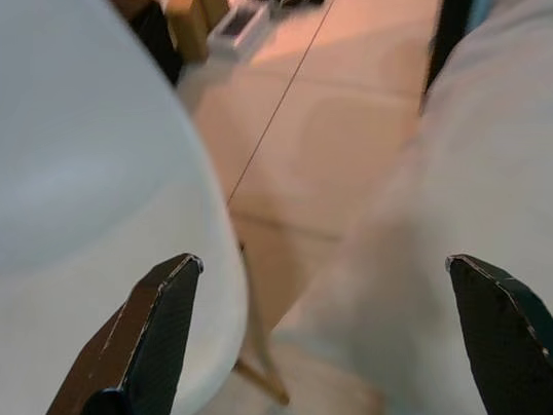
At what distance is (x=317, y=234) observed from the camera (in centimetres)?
89.5

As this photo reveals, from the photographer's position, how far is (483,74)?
0.274m

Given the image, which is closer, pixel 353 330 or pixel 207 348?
pixel 353 330

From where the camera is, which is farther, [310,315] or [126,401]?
[310,315]

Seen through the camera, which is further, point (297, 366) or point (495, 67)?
point (297, 366)

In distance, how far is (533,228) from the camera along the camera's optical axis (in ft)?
0.710

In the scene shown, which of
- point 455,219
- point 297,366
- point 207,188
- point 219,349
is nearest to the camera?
point 455,219

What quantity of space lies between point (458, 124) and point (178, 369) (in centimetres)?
23.8

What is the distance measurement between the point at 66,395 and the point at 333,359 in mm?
262

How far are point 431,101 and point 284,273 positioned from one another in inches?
24.10

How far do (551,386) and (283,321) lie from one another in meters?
0.304

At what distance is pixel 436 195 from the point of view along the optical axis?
9.89 inches

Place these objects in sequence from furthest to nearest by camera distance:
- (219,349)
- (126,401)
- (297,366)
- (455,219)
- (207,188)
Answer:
(297,366)
(207,188)
(219,349)
(455,219)
(126,401)

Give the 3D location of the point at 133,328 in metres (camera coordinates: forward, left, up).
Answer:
(0.077, 0.026, -0.022)

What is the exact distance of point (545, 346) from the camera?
0.231 ft

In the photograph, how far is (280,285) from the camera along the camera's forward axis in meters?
0.859

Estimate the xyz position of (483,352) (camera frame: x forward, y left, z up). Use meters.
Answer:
(0.091, -0.046, -0.033)

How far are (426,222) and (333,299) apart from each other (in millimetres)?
87

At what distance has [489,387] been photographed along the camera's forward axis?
0.284 ft

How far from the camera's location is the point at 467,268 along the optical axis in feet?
0.340

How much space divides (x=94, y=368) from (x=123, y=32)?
1.738 feet

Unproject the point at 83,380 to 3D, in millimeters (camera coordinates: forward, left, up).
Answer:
(68, 31, -28)

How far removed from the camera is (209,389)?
38.2 centimetres
